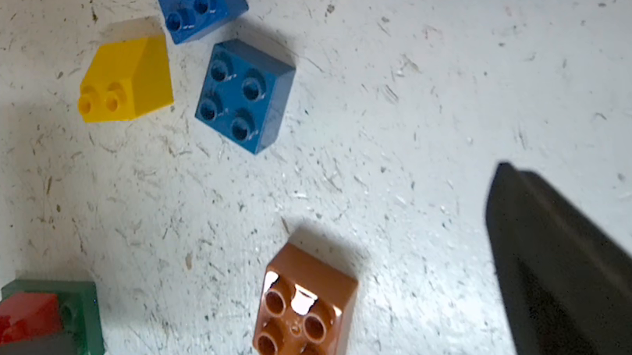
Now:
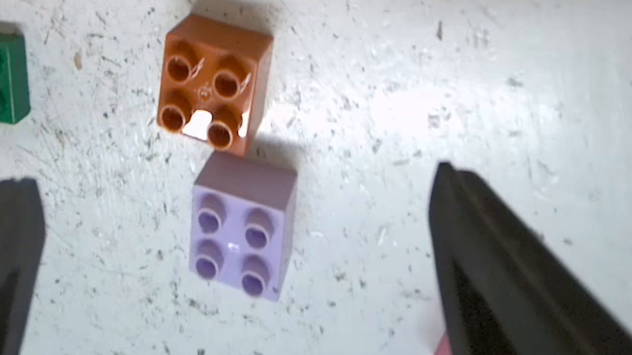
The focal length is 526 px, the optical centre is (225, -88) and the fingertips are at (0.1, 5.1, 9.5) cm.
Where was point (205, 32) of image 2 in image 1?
[299, 267]
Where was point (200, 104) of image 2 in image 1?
[291, 338]
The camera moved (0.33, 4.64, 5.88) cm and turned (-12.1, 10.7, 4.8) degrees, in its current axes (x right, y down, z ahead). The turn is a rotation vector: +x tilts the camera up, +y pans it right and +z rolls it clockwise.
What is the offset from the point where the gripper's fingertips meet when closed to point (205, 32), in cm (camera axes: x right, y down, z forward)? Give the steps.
Match in image 1: (299, 267)
Lens distortion: small, but non-square pixels can throw off triangulation
Estimated depth: about 17.7 cm
Right of the camera: about -0.7 cm
Down from the camera: about 3.8 cm
Offset = (right, down, depth) - fingertips = (-0.7, 3.8, 17.7) - (0.1, 5.1, 9.5) = (-0.8, -1.3, 8.2) cm
Would the fingertips close on that exact spot? no
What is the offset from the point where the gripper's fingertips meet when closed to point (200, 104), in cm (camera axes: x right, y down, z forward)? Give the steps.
Match in image 1: (291, 338)
Lens distortion: small, but non-square pixels can throw off triangulation
Estimated depth: about 17.1 cm
Right of the camera: about -0.8 cm
Down from the camera: about 5.8 cm
Offset = (right, down, depth) - fingertips = (-0.8, 5.8, 17.1) - (0.1, 5.1, 9.5) = (-0.9, 0.7, 7.6) cm
Would the fingertips close on that exact spot? no
